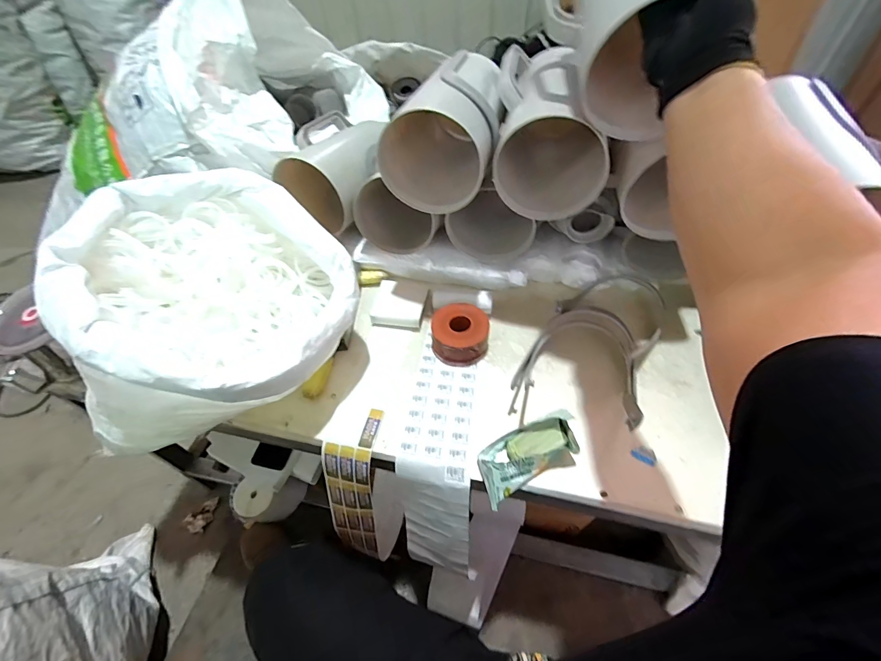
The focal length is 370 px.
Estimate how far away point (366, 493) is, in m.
0.61
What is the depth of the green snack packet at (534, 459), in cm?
51.1
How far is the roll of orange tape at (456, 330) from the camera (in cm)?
64.5
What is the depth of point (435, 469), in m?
0.53
